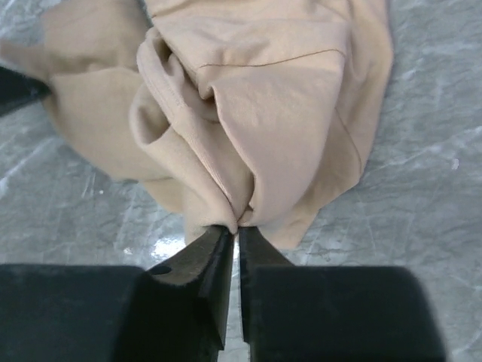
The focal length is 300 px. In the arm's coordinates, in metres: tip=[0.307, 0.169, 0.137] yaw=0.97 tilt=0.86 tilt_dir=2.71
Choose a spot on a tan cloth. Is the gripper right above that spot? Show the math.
Tan cloth: at (243, 121)
Spot straight below the gripper: (268, 195)
Gap right in the picture ≈ 0.000 m
Gap up in the picture ≈ 0.050 m
Picture right, in the arm's axes = (cos(yaw), sin(yaw)) = (cos(0.97), sin(0.97)) = (0.565, 0.825)
Picture up, in the arm's axes = (-sin(yaw), cos(yaw)) = (-0.825, 0.565)
Move = gap right · picture right + gap up · picture up = 0.000 · (0.565, 0.825) + 0.050 · (-0.825, 0.565) = (-0.041, 0.028) m
Goal = tip + move = (0.307, 0.169) + (-0.041, 0.028) = (0.266, 0.197) m
Distance to move = √((-0.041)² + 0.028²) = 0.050 m
Lined up (within 0.02 m)? 0.050 ≥ 0.02, so no
